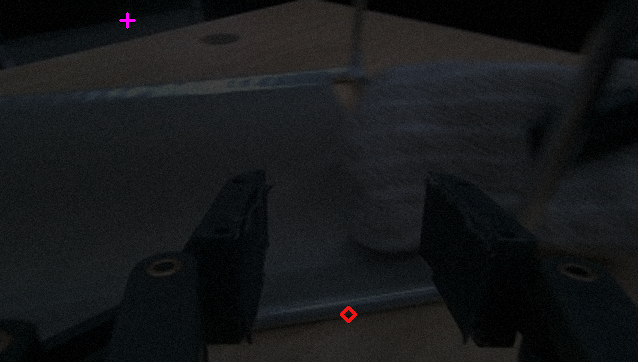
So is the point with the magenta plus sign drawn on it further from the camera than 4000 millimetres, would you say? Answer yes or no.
no
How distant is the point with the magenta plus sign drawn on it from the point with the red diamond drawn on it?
1824 millimetres
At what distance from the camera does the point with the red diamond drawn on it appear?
177 millimetres
